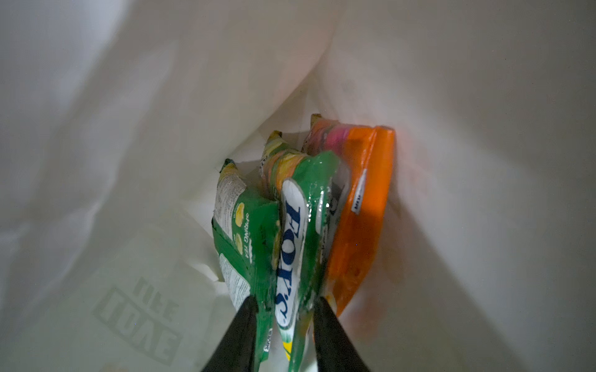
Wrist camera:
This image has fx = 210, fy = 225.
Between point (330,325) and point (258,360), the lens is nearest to point (330,325).
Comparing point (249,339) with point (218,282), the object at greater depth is point (218,282).
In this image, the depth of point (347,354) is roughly 2.4 inches.
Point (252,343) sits 3.2 inches from the camera.
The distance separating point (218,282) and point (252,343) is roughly 6.1 inches.
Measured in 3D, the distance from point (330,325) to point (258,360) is 2.5 inches.
